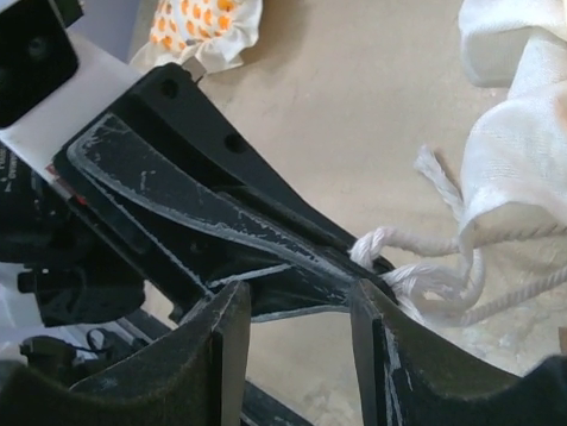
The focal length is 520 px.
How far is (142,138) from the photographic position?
19.8 cm

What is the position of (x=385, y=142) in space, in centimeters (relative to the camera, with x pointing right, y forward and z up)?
(7.5, 37.5, 5.2)

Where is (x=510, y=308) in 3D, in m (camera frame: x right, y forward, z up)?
(0.127, 0.285, -0.054)

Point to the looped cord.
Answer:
[435, 281]

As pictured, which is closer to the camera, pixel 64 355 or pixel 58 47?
pixel 58 47

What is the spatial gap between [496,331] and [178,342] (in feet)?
0.814

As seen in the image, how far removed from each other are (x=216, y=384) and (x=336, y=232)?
9.7 centimetres

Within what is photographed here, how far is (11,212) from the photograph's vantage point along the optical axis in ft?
0.826

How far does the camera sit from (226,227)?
18.2cm

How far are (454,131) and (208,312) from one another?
26.6 cm

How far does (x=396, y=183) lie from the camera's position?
36.2 cm

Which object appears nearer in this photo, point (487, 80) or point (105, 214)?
point (105, 214)

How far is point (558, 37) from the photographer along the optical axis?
178 mm

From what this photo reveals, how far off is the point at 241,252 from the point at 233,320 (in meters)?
0.095

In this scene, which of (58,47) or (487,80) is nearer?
(58,47)

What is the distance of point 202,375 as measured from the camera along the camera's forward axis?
0.080 m

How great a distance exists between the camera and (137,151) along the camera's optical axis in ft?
0.619

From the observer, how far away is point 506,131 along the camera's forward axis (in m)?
0.168
